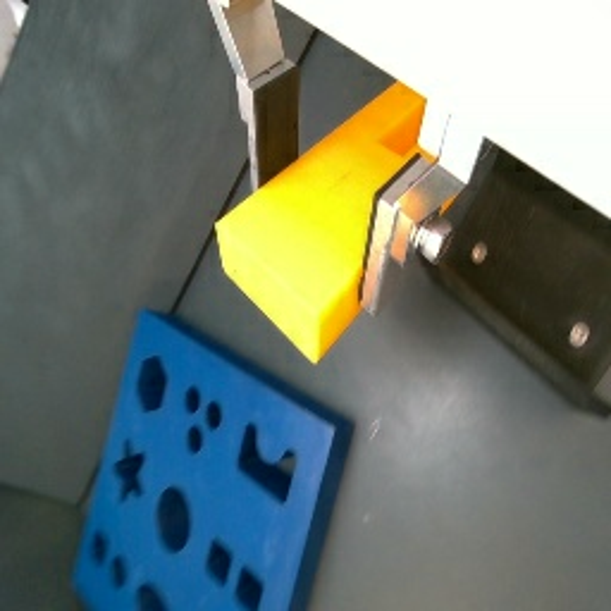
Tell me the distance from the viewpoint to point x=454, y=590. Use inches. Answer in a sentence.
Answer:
Point x=454, y=590 sits 10.8 inches from the camera.
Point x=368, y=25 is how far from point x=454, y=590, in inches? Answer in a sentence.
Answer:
The segment joining point x=454, y=590 and point x=368, y=25 has a length of 11.8 inches.
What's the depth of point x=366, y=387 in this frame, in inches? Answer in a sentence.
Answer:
The camera is separated from point x=366, y=387 by 12.6 inches.
